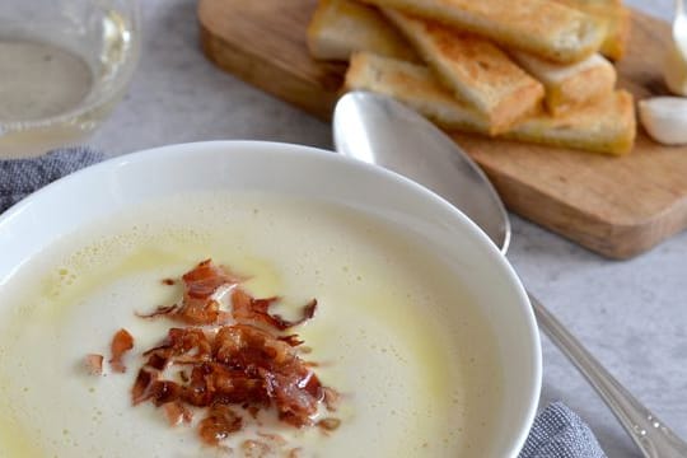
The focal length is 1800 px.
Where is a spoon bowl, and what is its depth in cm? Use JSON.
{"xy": [419, 157], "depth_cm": 51.8}
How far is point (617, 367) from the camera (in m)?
0.479
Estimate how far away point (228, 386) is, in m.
0.399
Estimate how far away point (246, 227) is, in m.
0.443
